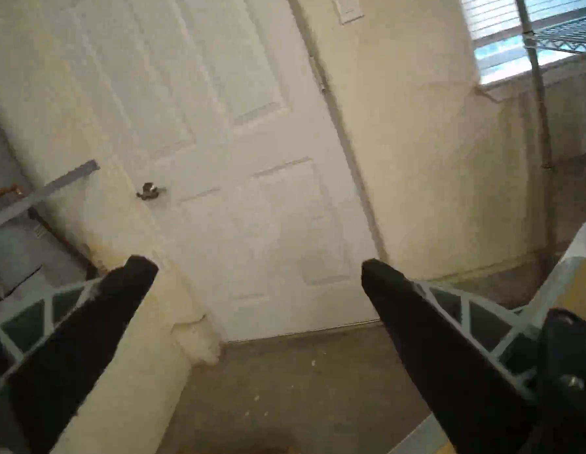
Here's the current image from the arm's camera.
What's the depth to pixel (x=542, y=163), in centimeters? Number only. 88.5
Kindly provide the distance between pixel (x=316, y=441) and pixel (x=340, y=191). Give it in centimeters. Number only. 83.8
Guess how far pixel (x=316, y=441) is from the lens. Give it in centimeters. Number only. 105.4
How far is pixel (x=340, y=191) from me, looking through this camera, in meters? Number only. 1.090
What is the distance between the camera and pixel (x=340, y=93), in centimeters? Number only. 90.3
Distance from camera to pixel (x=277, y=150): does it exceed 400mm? Yes
